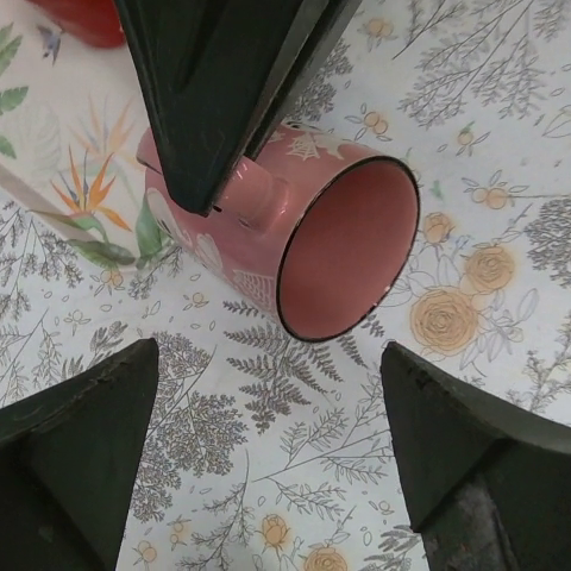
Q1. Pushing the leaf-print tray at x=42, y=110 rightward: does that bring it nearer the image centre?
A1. yes

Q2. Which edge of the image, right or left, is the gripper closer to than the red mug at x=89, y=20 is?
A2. right

